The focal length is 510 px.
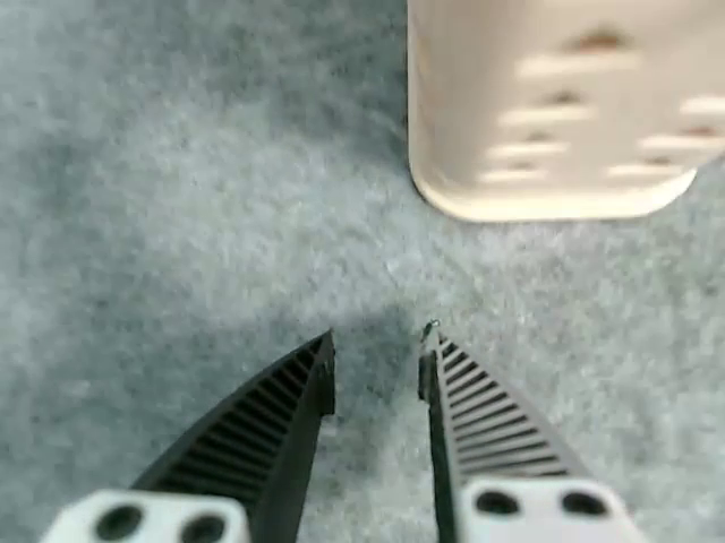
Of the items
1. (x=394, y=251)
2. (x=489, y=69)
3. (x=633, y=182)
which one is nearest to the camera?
(x=489, y=69)

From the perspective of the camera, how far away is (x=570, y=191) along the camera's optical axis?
119 millimetres

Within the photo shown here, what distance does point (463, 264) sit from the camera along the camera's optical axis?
5.10 inches

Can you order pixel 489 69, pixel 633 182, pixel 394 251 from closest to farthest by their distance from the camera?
1. pixel 489 69
2. pixel 633 182
3. pixel 394 251

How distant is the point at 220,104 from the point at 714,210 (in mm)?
131

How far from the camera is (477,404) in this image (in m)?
0.10

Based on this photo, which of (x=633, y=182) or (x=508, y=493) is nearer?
(x=508, y=493)

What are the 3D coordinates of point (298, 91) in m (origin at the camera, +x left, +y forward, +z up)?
(0.018, 0.143, 0.050)

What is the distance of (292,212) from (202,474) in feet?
0.24

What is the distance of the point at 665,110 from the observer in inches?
2.95

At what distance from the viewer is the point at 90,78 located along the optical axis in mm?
153

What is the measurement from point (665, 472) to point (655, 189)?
0.213 ft

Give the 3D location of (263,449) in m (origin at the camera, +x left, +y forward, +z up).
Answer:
(0.018, 0.093, -0.032)

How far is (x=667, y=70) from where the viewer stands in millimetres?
64

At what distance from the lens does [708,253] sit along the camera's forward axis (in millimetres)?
122

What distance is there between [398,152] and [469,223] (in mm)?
27

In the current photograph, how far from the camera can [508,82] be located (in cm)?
6.8

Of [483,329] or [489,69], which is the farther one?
[483,329]

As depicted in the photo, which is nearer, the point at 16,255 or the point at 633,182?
the point at 633,182

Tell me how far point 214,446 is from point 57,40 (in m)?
0.14

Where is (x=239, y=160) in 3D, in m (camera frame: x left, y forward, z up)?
(0.034, 0.142, 0.031)

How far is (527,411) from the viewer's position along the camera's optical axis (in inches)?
3.76

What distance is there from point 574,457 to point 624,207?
6.5cm
